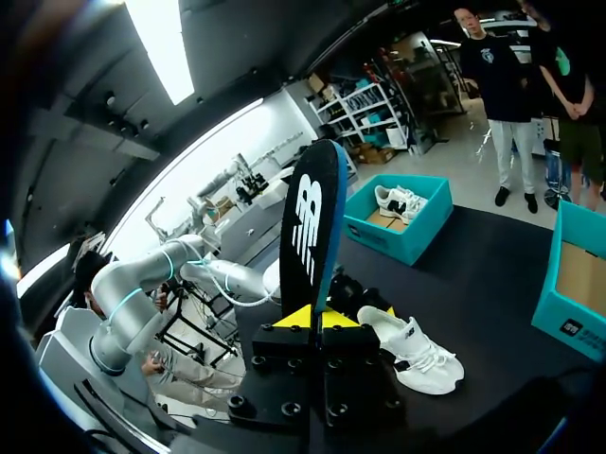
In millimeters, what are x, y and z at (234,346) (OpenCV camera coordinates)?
(-911, 1241, 1772)

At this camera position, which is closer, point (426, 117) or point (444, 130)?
point (426, 117)

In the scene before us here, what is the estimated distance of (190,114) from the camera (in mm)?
3254

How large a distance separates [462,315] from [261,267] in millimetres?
1089

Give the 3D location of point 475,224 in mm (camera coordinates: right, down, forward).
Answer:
(526, -27, 512)

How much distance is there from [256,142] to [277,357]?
4677mm

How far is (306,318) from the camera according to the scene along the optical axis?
9.6 centimetres

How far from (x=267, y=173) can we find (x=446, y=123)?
418.9cm

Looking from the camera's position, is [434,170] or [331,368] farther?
[434,170]

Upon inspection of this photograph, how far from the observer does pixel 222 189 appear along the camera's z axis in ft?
13.143

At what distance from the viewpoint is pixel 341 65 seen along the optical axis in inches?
97.71

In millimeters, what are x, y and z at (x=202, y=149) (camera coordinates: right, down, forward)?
(-2571, -1841, 3600)

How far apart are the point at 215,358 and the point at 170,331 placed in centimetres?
205.4

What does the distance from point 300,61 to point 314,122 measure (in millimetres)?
1641

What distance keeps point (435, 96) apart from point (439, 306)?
209.66 inches

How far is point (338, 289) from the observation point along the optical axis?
477mm

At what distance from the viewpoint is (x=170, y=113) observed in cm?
270.7

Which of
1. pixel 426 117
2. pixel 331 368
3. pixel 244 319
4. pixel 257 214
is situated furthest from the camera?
pixel 426 117

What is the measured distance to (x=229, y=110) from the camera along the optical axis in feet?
11.831

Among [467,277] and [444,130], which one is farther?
[444,130]

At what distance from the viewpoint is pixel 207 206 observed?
4.335ft

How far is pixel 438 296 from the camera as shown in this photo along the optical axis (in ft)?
1.433

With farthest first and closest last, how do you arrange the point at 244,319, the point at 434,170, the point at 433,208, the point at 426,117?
the point at 426,117, the point at 434,170, the point at 244,319, the point at 433,208
